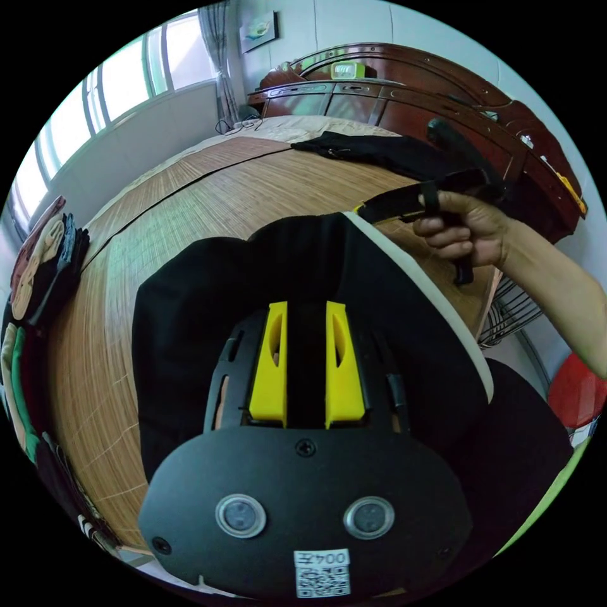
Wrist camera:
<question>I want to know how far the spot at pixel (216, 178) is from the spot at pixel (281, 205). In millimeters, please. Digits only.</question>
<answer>325</answer>
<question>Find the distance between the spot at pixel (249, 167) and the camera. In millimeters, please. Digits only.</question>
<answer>440</answer>
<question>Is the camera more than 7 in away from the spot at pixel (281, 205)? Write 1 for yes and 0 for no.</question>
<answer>1</answer>
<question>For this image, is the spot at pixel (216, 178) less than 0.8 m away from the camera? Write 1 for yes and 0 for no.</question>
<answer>1</answer>
